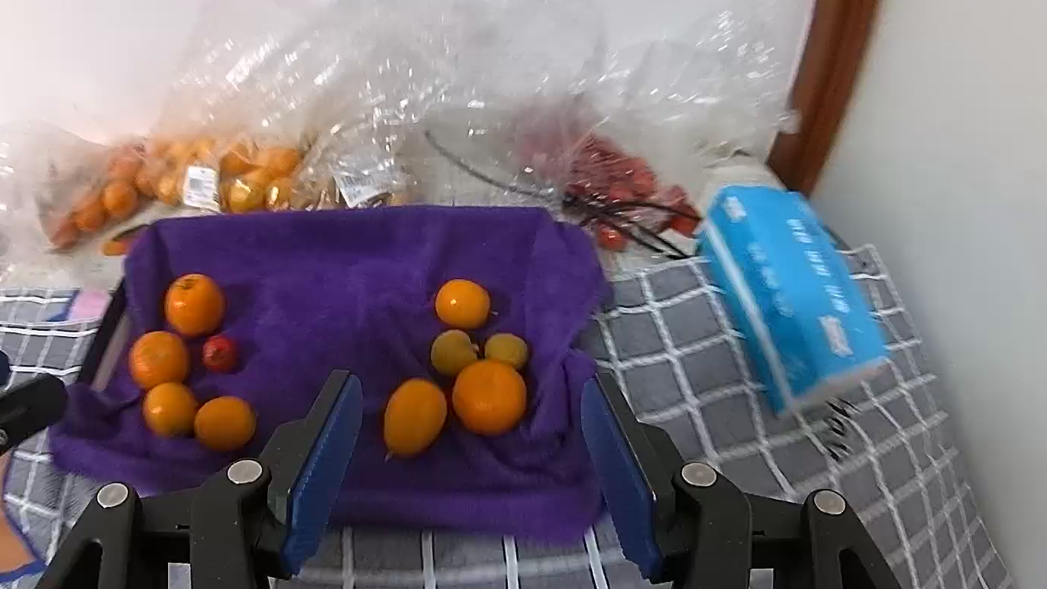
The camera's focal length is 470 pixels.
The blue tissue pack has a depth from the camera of 21.9 cm.
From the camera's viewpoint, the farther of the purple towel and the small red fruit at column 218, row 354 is the purple towel.
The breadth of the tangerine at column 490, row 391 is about 3.9 cm.
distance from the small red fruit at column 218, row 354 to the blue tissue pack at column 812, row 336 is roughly 36.1 cm
